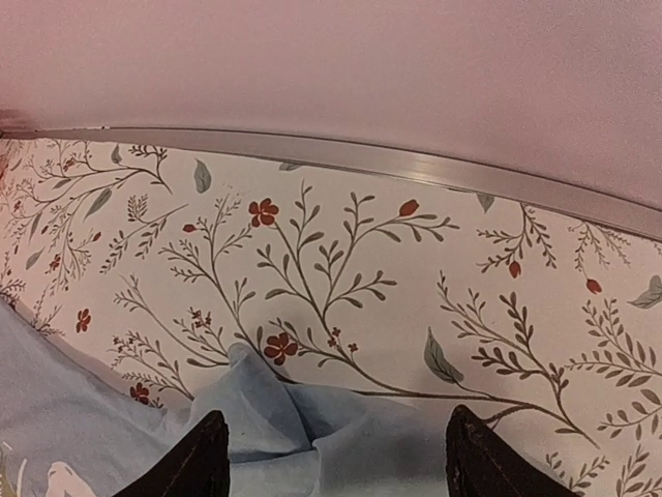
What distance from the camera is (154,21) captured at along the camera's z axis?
0.15 m

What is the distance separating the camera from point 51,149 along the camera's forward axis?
295 mm

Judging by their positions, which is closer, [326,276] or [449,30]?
[449,30]

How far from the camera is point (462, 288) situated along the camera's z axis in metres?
0.15

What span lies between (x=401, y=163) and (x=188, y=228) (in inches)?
5.14

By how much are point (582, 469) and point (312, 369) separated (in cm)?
13.6

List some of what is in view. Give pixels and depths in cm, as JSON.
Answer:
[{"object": "metal rail", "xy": [414, 165], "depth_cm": 18.8}]

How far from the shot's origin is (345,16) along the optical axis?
0.13 m

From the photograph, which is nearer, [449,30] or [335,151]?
[449,30]

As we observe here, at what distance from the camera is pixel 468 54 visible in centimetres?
12.6

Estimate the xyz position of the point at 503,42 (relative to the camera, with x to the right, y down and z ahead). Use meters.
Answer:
(0.068, -0.081, 0.114)

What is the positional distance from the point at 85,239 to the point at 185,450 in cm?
22.2

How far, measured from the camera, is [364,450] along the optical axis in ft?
0.43

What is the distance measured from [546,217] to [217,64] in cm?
19.8

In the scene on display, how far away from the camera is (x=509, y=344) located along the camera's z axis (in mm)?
139

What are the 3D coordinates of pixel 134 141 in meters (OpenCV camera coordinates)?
(-0.164, -0.087, 0.253)

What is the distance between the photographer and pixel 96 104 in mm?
251
